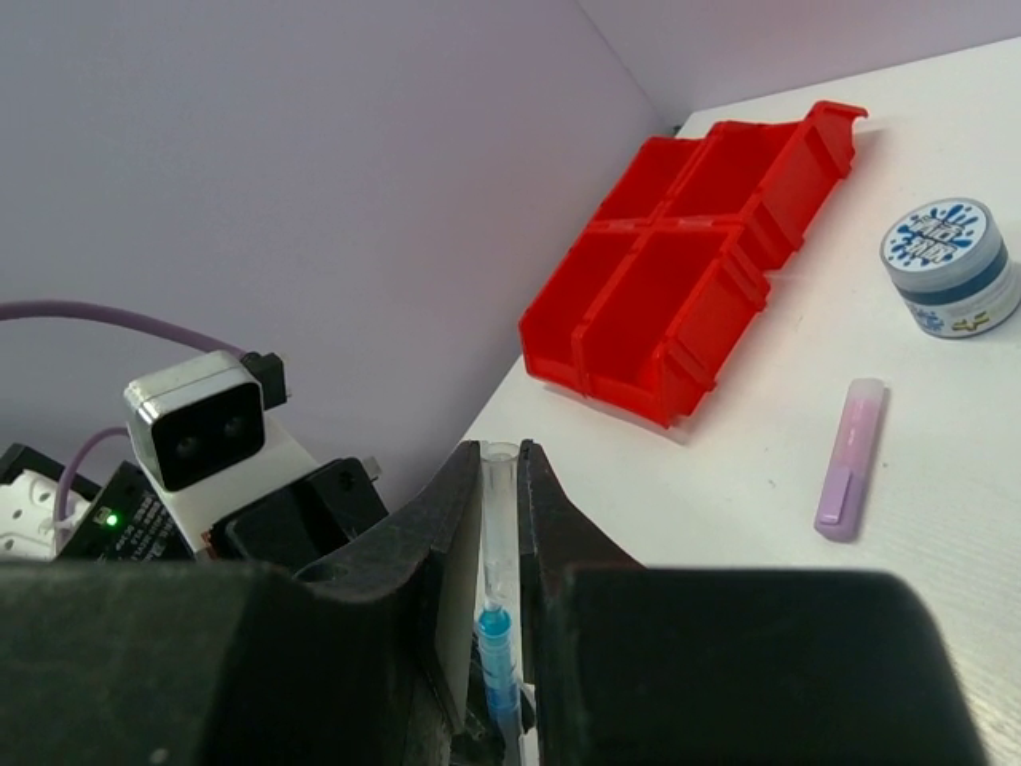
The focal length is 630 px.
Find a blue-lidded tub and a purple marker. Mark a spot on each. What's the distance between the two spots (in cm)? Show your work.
Blue-lidded tub: at (951, 270), depth ≈ 38.0 cm
Purple marker: at (841, 501), depth ≈ 39.7 cm
Difference across the image ≈ 15.7 cm
Depth difference = 39.7 - 38.0 = 1.7 cm
Total distance = √(difference across the image² + depth difference²) = √(15.7² + 1.7²) = 15.8 cm
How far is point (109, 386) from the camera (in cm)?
64.0
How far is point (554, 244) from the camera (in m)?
0.88
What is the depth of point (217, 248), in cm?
67.2
